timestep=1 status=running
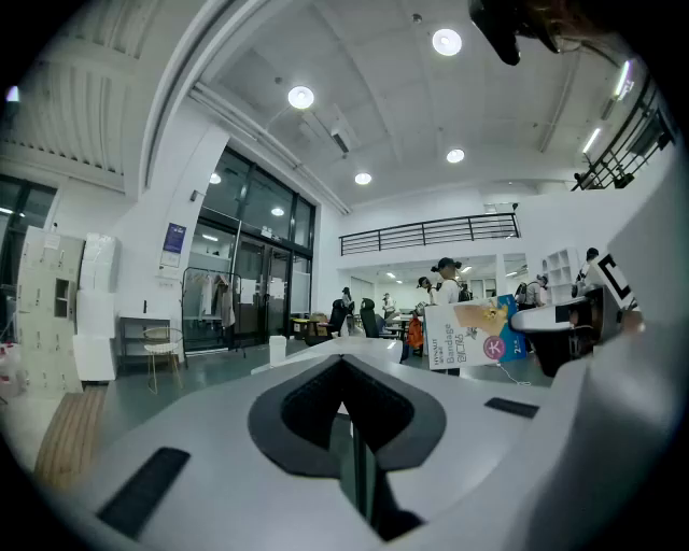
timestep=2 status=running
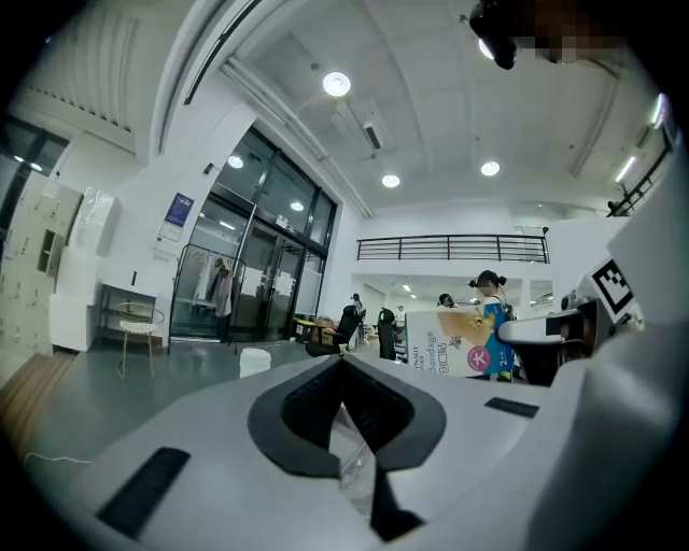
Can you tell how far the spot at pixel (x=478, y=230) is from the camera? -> ~3.78m
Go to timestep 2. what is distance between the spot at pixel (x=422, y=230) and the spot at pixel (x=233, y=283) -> ~5.16m
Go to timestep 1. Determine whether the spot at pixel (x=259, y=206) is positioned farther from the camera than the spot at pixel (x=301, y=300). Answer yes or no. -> no
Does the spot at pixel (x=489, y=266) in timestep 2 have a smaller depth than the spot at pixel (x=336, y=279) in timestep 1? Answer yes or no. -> yes
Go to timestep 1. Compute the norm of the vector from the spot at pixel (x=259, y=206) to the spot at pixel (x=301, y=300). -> ~2.78m
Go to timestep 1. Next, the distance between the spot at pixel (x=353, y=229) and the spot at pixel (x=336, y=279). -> ~1.95m
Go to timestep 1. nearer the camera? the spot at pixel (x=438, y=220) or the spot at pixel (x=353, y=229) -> the spot at pixel (x=438, y=220)
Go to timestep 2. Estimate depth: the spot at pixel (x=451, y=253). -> ~4.06m
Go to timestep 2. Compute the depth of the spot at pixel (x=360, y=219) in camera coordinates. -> ~5.89m
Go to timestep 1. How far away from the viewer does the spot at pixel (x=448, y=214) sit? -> ~4.36m
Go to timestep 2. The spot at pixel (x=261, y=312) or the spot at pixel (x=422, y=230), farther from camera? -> the spot at pixel (x=422, y=230)
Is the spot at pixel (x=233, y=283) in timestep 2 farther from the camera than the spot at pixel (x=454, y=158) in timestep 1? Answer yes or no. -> no
